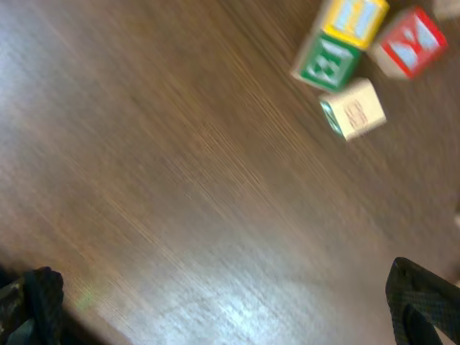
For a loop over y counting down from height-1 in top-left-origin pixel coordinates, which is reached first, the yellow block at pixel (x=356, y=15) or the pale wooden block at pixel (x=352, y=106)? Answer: The pale wooden block
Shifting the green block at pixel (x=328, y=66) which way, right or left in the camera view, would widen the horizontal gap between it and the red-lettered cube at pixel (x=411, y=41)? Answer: Left
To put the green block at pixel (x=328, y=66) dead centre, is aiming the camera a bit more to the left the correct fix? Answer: No
